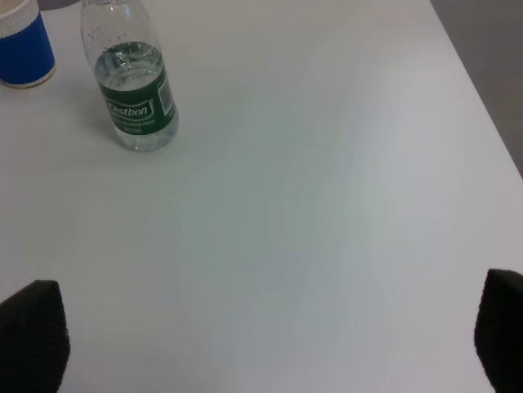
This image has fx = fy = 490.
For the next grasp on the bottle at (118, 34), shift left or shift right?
Left, that's it.

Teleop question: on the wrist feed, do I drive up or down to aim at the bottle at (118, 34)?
Move up in the image.

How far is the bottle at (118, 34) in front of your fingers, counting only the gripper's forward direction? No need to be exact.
It's 30 cm.

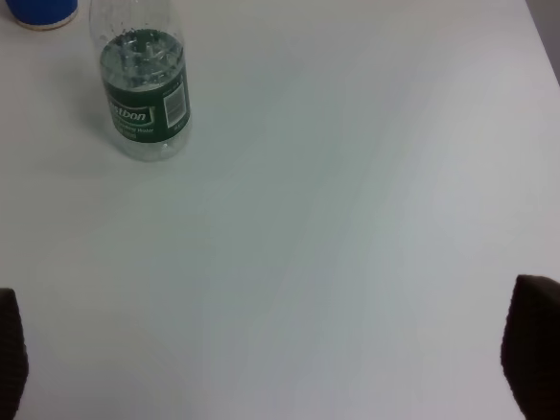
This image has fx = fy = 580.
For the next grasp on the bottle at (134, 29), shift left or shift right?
Left, that's it.

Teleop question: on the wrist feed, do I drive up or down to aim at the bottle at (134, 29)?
Move up in the image.

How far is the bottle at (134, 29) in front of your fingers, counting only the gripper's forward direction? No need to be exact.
It's 27 cm.

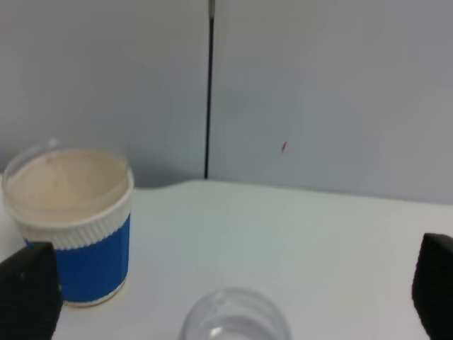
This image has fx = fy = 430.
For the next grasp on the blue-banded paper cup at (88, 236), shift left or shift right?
Left, that's it.

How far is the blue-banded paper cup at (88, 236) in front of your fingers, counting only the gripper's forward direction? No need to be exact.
It's 14 cm.

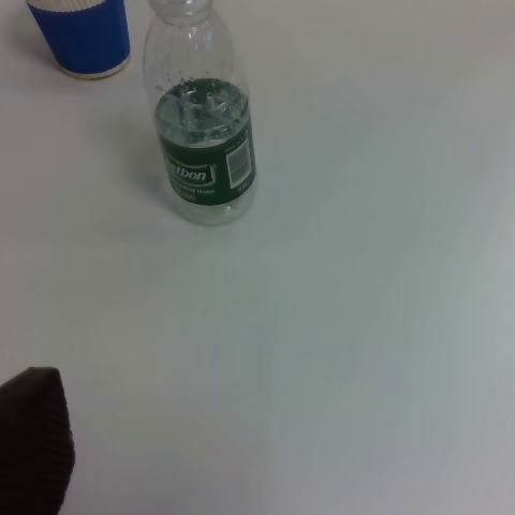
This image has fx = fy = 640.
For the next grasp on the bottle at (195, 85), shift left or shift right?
Left, that's it.

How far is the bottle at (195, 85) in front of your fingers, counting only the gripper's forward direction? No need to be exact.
It's 27 cm.

